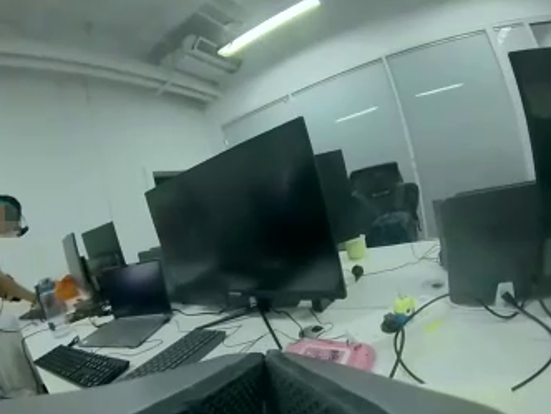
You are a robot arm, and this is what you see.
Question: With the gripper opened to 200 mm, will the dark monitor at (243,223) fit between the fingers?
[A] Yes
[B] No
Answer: B

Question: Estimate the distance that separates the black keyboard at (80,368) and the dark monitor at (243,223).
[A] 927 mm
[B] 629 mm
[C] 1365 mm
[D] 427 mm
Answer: B

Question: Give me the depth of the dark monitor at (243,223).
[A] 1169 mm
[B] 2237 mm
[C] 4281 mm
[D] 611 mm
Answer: D

